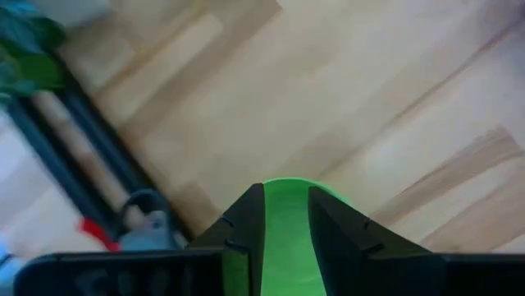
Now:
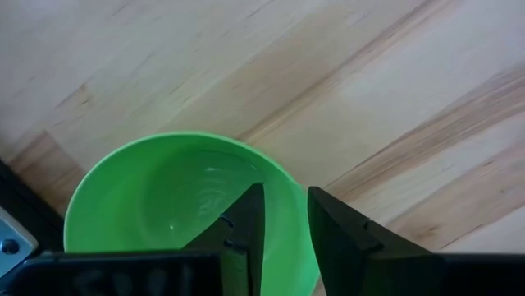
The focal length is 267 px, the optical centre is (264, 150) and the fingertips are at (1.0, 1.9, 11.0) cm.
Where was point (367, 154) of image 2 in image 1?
[399, 190]
